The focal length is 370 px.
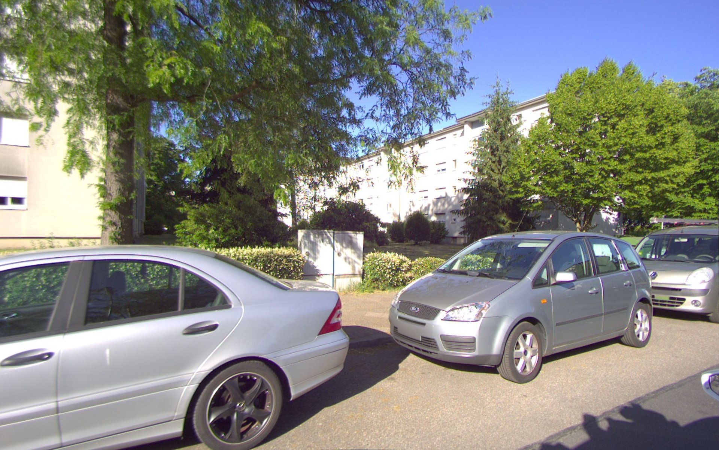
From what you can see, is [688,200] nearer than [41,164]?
No

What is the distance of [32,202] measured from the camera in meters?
16.8

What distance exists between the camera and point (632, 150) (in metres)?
17.9

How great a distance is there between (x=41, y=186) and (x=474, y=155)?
88.7ft

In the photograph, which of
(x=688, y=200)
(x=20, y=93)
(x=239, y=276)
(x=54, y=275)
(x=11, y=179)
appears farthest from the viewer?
(x=688, y=200)

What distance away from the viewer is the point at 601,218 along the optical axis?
106 feet

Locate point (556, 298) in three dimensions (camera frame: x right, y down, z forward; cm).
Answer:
(225, 79, 428)

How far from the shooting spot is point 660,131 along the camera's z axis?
55.3 ft

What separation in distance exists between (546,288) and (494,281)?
0.64 metres

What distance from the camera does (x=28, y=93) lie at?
397cm

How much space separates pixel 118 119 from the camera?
8.00 meters

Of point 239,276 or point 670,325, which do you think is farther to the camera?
point 670,325

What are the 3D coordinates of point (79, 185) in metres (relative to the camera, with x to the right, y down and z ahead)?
(-13.60, -1.93, 17.73)

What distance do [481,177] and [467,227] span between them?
154 inches

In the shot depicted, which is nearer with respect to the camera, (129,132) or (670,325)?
(670,325)

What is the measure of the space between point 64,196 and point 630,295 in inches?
856

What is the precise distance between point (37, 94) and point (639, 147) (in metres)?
21.8

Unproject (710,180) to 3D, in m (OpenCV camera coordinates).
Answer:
(21.15, -2.75, 22.40)

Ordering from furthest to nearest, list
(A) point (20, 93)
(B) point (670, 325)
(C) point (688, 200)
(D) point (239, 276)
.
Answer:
(C) point (688, 200) → (B) point (670, 325) → (A) point (20, 93) → (D) point (239, 276)

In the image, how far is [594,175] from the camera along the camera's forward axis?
59.4 ft

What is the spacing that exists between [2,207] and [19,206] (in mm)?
571

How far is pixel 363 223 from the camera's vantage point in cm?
2876

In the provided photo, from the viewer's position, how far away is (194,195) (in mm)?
40219
